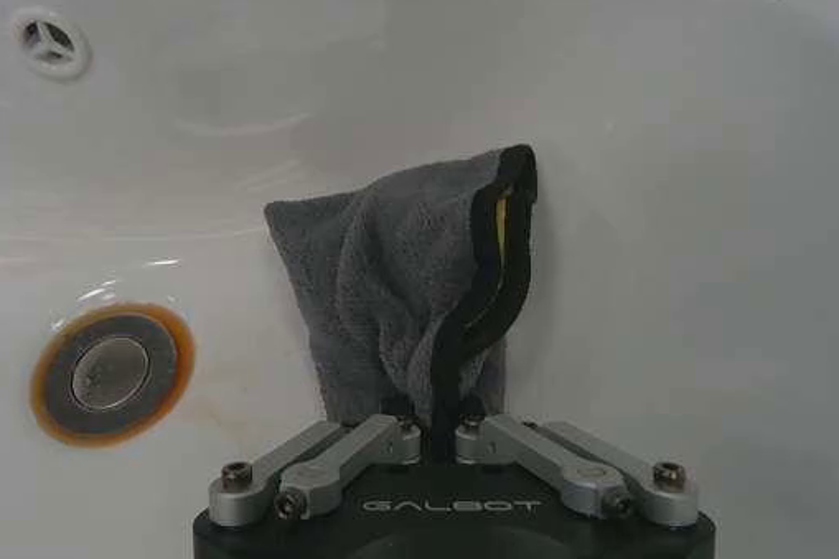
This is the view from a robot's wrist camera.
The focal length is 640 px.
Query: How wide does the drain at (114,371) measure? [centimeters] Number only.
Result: 6.8
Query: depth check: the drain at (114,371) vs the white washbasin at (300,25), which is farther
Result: drain
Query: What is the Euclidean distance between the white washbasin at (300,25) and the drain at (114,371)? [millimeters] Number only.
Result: 164
